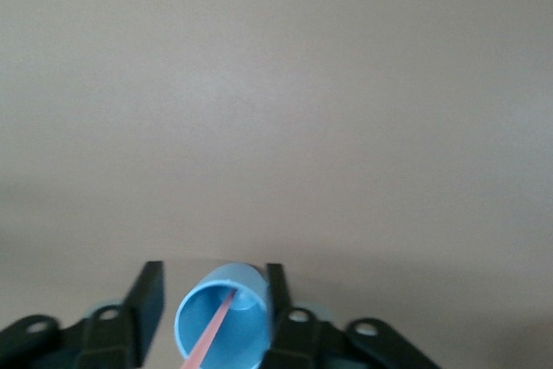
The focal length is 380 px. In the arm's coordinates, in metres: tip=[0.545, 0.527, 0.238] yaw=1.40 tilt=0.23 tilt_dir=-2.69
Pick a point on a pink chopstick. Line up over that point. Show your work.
Pink chopstick: pixel (192, 365)
Where the gripper would land: (259, 217)
Error right in the image ≈ -0.026 m
Error up in the image ≈ -0.064 m
Image right, in the arm's axes = (cos(yaw), sin(yaw)) = (cos(1.40), sin(1.40)) = (0.170, 0.985)
Image up, in the arm's axes = (-sin(yaw), cos(yaw)) = (-0.985, 0.170)
Move = error right * image right + error up * image up = -0.026 * (0.170, 0.985) + (-0.064) * (-0.985, 0.170) = (0.059, -0.036) m
Target = tip + move = (0.545, 0.527) + (0.059, -0.036) = (0.604, 0.491) m
Length of the move = sqrt(0.059^2 + (-0.036)^2) = 0.069 m
Already lined up (within 0.02 m)? 0.069 >= 0.02, so no
